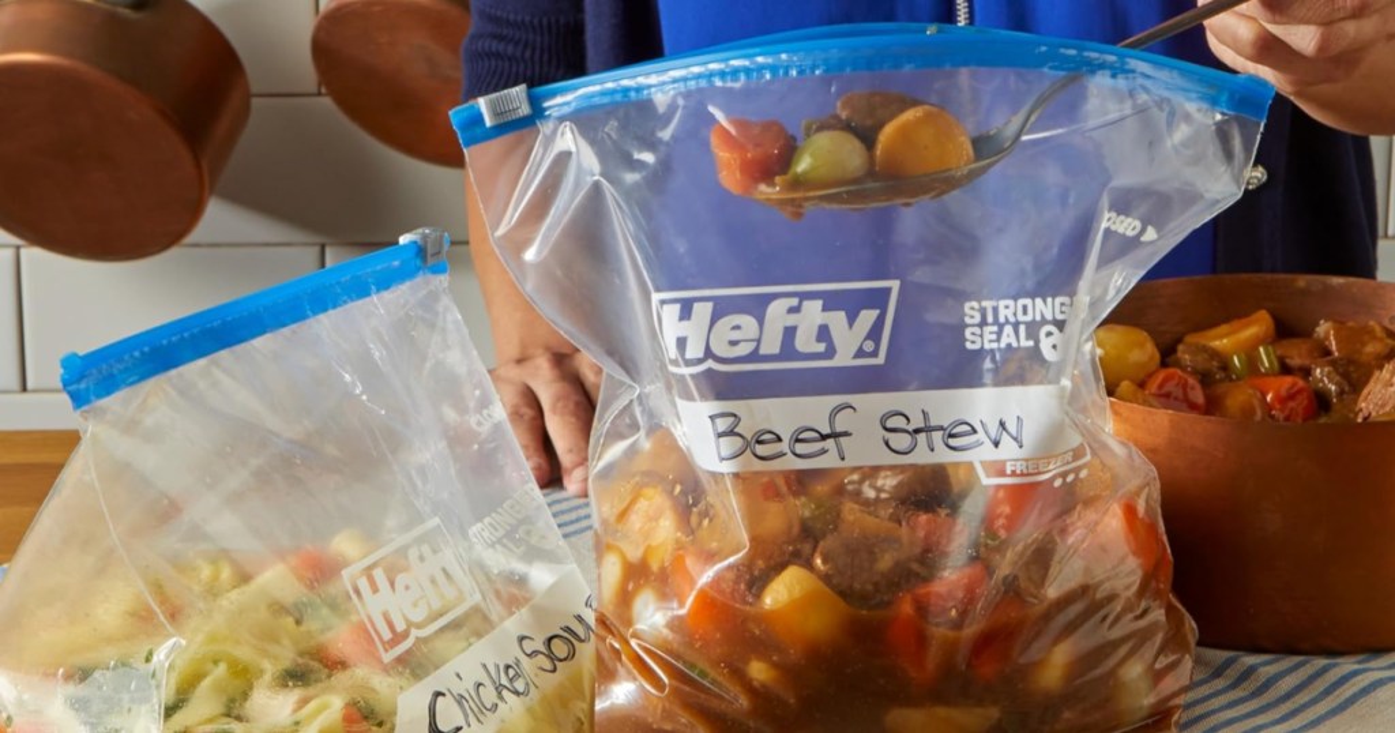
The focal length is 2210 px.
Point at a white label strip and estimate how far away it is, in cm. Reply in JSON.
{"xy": [879, 428], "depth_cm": 70.9}
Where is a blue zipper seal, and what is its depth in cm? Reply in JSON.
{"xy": [858, 57], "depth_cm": 69.8}
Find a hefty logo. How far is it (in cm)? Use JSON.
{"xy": [777, 326], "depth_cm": 70.9}
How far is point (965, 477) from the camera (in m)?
0.714
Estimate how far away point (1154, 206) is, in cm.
74.9
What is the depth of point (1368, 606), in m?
0.802
